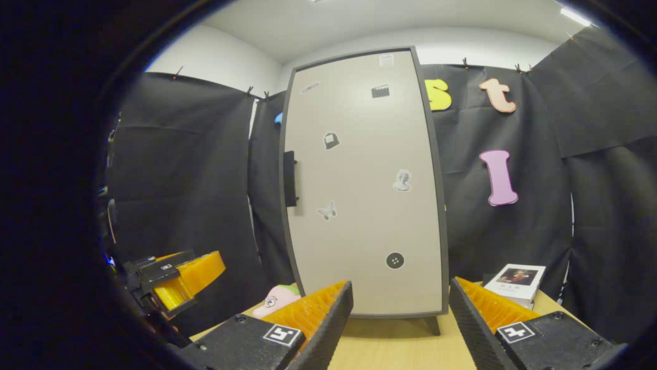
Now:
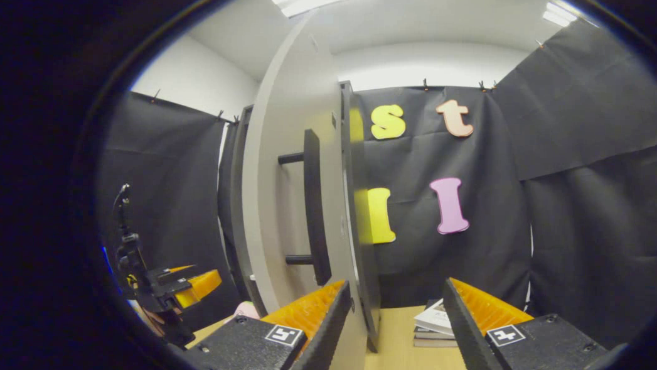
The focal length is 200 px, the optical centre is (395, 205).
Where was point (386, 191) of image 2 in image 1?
hidden
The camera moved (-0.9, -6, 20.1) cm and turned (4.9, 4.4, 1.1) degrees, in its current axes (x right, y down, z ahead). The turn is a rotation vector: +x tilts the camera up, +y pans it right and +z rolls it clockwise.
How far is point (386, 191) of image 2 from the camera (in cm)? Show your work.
Same point in image 1: hidden, so can't triangulate
Depth by eye ≈ 93.9 cm
